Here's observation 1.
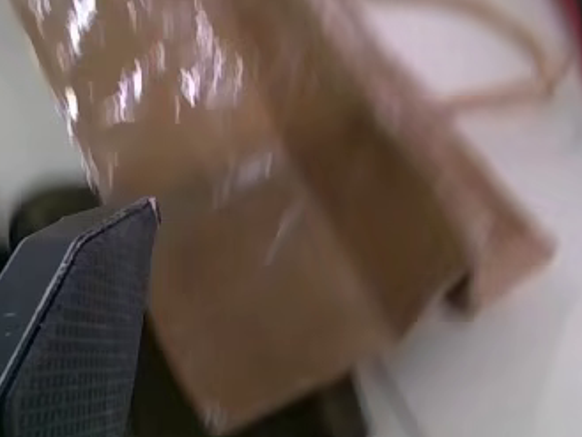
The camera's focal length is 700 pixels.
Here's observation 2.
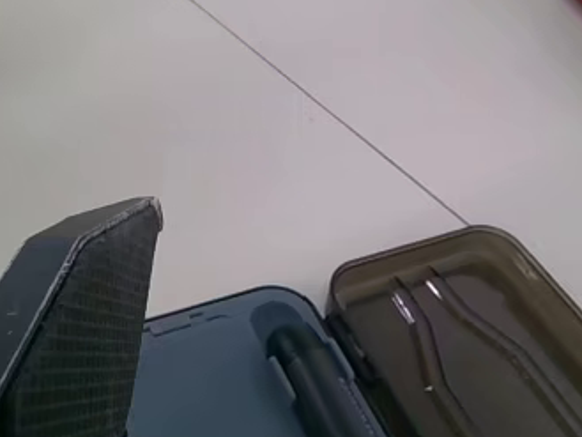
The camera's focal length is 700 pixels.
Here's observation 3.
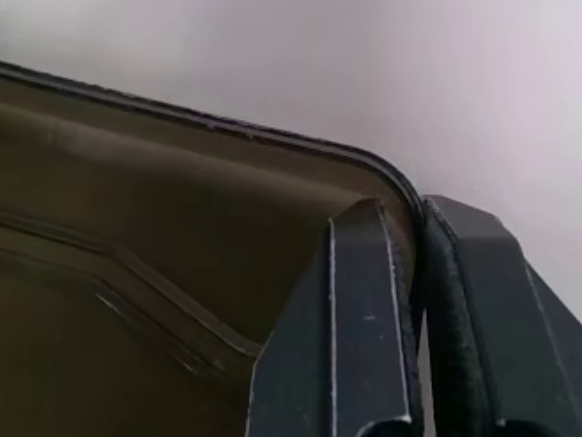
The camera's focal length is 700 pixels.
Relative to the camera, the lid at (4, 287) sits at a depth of 114 millimeters.
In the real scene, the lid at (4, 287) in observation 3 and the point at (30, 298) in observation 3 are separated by 5 millimeters, point to point.
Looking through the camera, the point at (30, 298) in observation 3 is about 113 millimeters away.
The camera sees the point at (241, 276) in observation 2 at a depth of 242 millimeters.
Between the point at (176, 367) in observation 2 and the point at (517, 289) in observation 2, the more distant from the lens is the point at (517, 289) in observation 2.
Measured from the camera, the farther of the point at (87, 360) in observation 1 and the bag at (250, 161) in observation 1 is the bag at (250, 161) in observation 1.
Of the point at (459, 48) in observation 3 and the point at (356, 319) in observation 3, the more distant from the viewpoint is the point at (459, 48) in observation 3.
